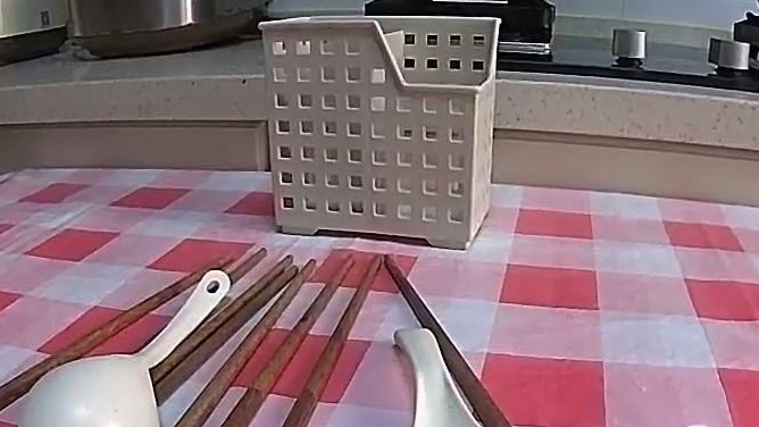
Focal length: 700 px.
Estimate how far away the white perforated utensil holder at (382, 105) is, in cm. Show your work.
True size ≈ 14.4 cm
Edges: (374, 234), (380, 18)
Size in pixels = √((380 − 374)² + (234 − 18)²) = 216 px
Distance = focal length × true size ÷ size in pixels = 700 × 14.4 ÷ 216 = 46.7 cm
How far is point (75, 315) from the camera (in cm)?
36.9
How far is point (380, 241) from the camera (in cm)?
47.7
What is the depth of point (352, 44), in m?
0.43
